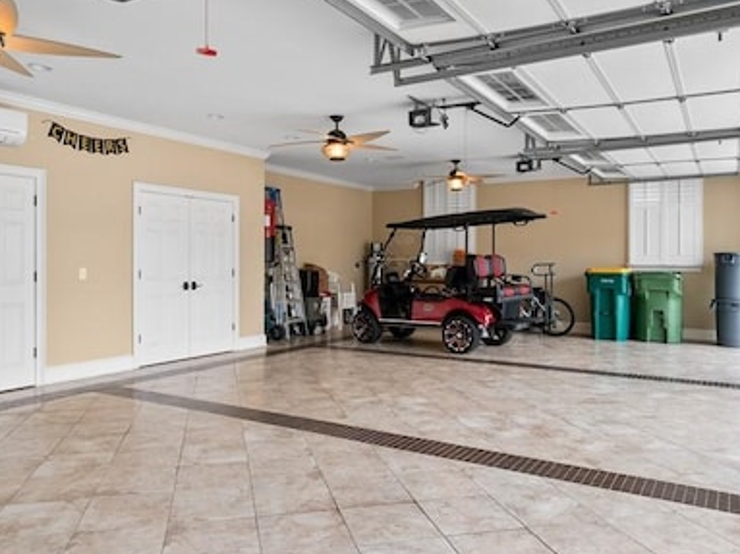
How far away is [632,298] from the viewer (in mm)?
10448

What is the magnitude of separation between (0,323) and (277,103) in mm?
3566

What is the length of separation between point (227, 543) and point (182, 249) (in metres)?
6.00

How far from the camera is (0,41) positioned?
12.8 feet

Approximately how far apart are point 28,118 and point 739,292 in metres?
9.59

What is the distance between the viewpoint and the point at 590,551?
2.76 m

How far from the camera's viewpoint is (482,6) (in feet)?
11.7

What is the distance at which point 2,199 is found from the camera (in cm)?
638

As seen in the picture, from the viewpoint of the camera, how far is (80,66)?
18.4 ft

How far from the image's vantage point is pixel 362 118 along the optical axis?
7460mm

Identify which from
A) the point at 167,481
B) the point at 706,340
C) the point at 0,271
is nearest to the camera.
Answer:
the point at 167,481

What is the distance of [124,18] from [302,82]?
71.3 inches

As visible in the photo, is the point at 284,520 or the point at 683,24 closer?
the point at 284,520

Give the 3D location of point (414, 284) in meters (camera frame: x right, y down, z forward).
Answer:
(0.68, 0.13, 9.91)

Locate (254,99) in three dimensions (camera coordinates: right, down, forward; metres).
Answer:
(-1.18, -1.80, 6.63)

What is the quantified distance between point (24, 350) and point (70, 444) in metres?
2.58

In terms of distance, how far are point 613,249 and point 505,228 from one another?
6.55 ft

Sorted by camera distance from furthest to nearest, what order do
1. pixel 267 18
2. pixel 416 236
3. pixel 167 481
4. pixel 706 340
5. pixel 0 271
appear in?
pixel 416 236
pixel 706 340
pixel 0 271
pixel 267 18
pixel 167 481

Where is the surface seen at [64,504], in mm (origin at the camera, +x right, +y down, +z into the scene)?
(-1620, 1211, 3326)

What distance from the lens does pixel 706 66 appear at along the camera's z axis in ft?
15.1

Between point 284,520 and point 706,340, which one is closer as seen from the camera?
point 284,520

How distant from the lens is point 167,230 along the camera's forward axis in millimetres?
8139
